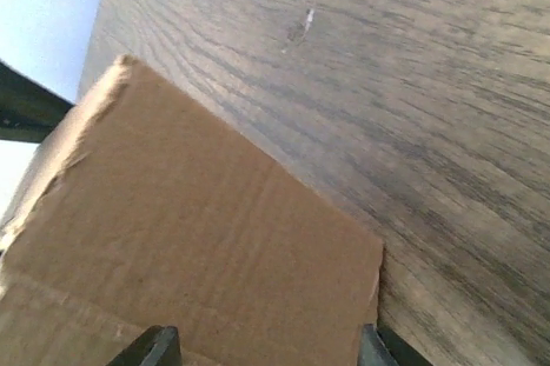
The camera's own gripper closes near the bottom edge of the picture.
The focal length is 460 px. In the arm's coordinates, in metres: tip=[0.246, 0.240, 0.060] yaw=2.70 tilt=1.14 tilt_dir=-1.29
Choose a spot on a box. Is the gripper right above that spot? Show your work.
Box: at (150, 217)
Where the gripper would land: (426, 349)
Error right in the picture ≈ -0.012 m
Error up in the picture ≈ 0.028 m
Picture right, in the arm's axes = (cos(yaw), sin(yaw)) = (cos(2.70), sin(2.70)) = (-0.904, 0.427)
Picture up, in the arm's axes = (-sin(yaw), cos(yaw)) = (-0.427, -0.904)
Move = error right · picture right + error up · picture up = -0.012 · (-0.904, 0.427) + 0.028 · (-0.427, -0.904) = (-0.001, -0.030) m
New position = tip + move = (0.246, 0.240) + (-0.001, -0.030) = (0.245, 0.210) m
Distance to move = √((-0.001)² + (-0.030)²) = 0.030 m
Lined up (within 0.02 m)? 0.030 ≥ 0.02, so no
